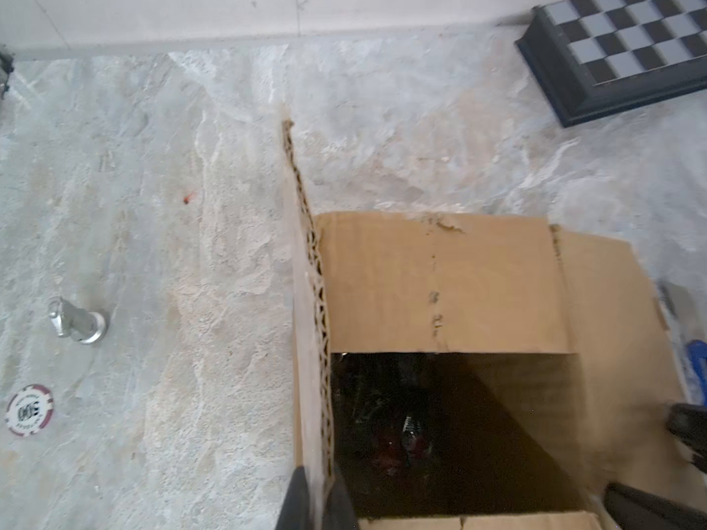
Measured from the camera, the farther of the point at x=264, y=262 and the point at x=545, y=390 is the point at x=264, y=262.
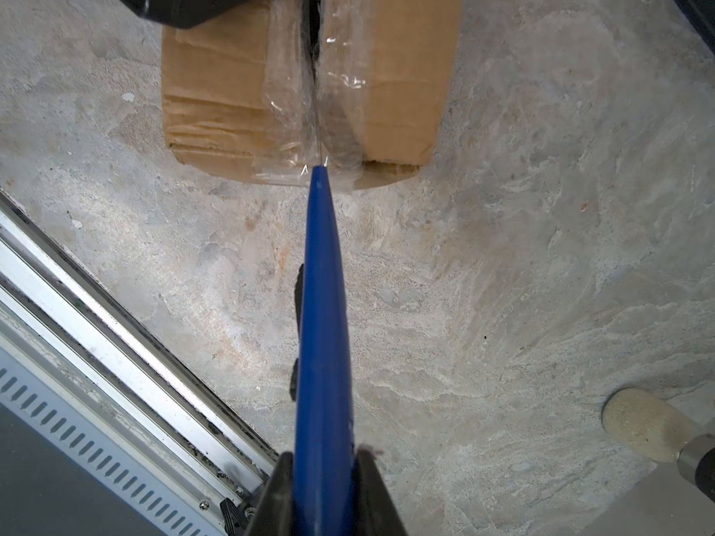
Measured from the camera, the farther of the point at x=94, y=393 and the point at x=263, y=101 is the point at x=94, y=393.
